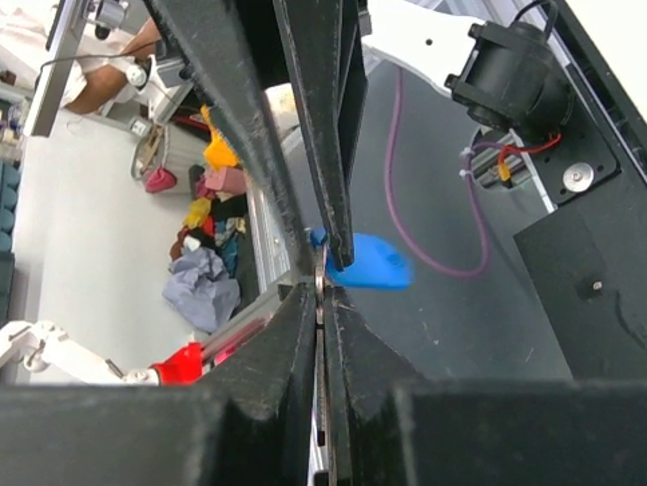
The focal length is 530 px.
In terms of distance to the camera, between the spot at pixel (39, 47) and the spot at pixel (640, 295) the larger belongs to the spot at pixel (39, 47).
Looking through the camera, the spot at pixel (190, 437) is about 3.1cm away.
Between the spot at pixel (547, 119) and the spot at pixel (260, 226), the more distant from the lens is the spot at pixel (260, 226).
